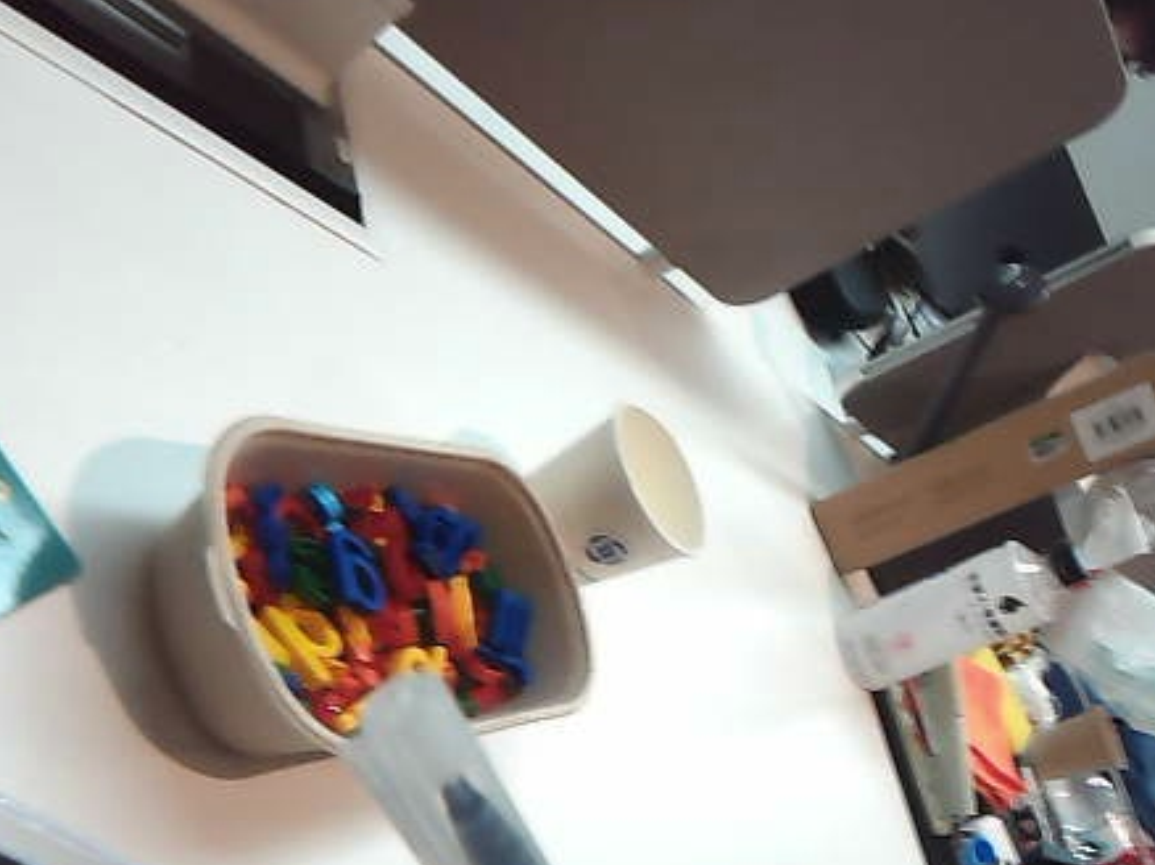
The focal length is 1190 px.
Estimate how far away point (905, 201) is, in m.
0.856
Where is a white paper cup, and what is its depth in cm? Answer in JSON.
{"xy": [618, 494], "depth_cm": 50.3}
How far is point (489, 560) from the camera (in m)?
0.495
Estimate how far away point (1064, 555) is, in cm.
86.5
